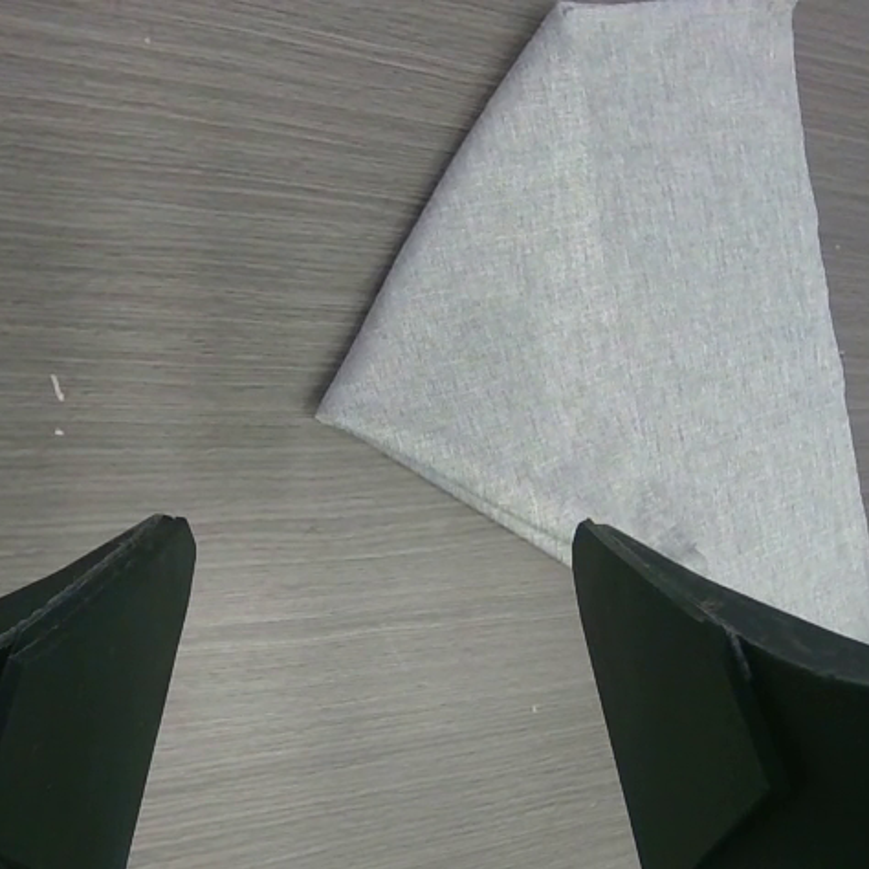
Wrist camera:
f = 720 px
[INFO] the cloth at (598,340) side relative to gripper (left/right): Right.
[INFO] the cloth at (598,340) ahead of fingertips along the gripper's axis: 19.8 cm.
